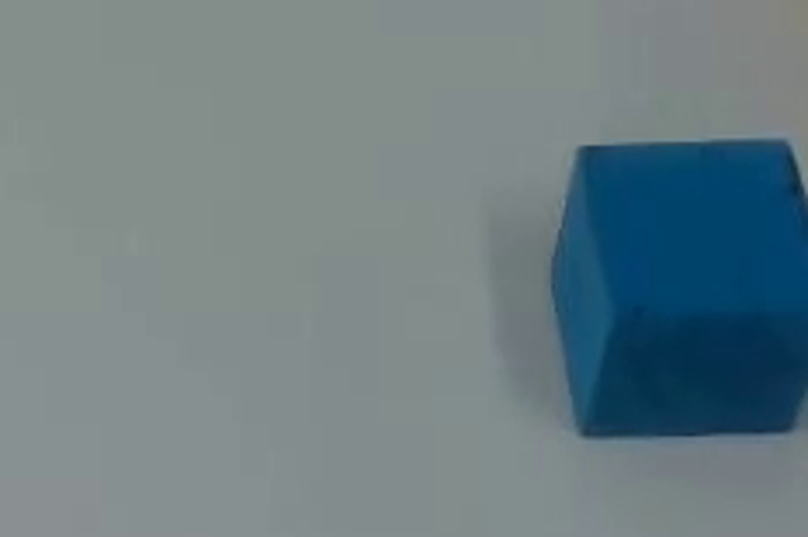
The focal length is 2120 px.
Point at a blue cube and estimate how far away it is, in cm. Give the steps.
Pixel: (695, 289)
Edges: (695, 143), (695, 434)
Apparent span = 434 - 143 = 291 px
Physical span ≈ 6.7 cm
Depth = focal length × physical span / apparent span = 2120 × 6.7 / 291 = 48.8 cm
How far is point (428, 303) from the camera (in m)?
0.519
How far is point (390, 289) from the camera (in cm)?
52.2
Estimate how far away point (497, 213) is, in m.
0.538
